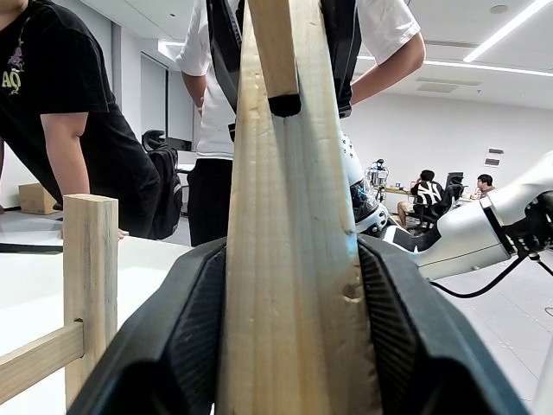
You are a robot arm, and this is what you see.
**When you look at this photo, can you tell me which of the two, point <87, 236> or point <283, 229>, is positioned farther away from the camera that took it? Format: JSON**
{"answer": "point <87, 236>"}

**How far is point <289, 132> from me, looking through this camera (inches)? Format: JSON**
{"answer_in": 3.7}

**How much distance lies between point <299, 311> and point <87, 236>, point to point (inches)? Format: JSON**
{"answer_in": 7.2}

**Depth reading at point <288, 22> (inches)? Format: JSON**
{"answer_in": 2.9}

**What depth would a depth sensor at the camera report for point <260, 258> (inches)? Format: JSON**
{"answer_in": 3.1}

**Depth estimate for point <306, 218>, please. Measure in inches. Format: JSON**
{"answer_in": 3.2}

